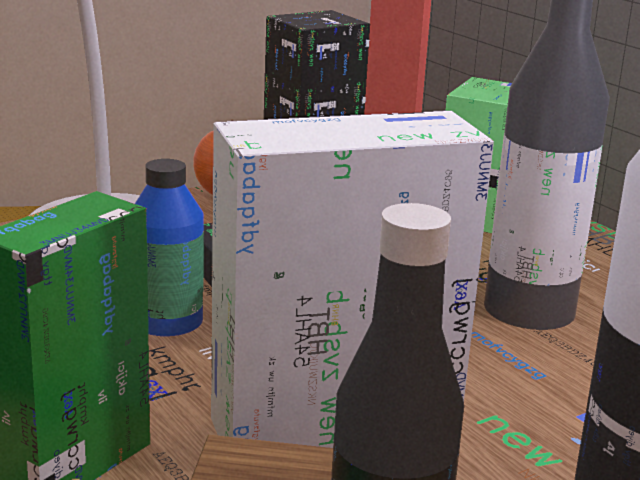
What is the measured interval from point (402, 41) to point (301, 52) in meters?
1.140

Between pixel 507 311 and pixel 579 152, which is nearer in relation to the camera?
pixel 579 152

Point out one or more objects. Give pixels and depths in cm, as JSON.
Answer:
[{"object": "box", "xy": [326, 255], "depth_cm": 64.8}]

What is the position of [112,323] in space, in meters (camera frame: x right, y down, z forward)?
(-0.122, 0.049, 0.648)

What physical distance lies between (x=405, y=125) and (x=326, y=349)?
0.477ft

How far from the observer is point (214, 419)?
730 mm

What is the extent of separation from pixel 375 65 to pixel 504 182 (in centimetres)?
135.5

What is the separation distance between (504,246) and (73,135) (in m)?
2.567

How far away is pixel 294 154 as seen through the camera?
615mm

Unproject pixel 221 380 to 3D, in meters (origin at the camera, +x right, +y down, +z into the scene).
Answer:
(-0.063, 0.089, 0.698)

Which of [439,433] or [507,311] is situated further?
[507,311]

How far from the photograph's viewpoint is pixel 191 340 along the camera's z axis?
841 mm

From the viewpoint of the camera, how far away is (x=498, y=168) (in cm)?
103.8

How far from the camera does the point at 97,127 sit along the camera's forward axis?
37.65 inches

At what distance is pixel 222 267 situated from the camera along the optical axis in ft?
2.190

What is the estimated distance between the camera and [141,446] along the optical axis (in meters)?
0.703

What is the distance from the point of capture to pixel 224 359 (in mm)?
684
